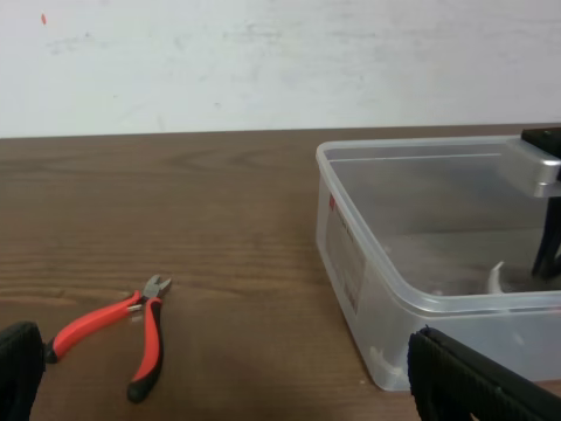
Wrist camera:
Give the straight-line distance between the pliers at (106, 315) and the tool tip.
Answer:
221mm
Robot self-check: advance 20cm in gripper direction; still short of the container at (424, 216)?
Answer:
yes
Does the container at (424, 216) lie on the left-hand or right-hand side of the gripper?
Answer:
right
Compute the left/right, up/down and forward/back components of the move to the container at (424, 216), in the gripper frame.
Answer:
right 197mm / down 100mm / forward 268mm
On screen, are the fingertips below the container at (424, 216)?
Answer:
yes
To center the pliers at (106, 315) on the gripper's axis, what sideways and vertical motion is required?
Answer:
left 93mm / down 128mm
